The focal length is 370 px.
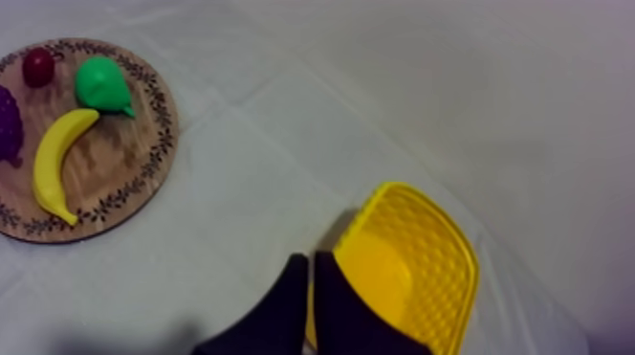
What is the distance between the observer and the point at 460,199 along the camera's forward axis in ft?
2.107

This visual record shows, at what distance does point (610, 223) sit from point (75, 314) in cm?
81.1

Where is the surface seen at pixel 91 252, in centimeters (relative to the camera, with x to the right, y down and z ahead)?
(-23.2, 7.6, 32.5)

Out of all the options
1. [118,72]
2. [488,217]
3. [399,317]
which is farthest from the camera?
[488,217]

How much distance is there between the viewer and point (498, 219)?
63.1 centimetres

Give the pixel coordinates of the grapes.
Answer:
(4, 122)

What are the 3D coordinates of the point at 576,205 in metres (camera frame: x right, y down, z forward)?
(0.460, 0.049, 0.545)

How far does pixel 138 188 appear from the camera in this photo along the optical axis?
377 mm

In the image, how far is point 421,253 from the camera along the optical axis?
0.490 metres

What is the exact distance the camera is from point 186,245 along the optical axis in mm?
382

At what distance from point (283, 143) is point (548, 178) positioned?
0.446m

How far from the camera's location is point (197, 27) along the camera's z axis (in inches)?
22.32

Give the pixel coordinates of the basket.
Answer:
[416, 267]

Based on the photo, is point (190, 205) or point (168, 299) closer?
point (168, 299)

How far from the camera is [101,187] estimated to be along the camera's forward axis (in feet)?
1.176

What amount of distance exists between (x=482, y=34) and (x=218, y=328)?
0.528 meters

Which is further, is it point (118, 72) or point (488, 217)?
point (488, 217)

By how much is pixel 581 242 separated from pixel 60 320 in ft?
2.649

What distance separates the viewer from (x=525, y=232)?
0.620m
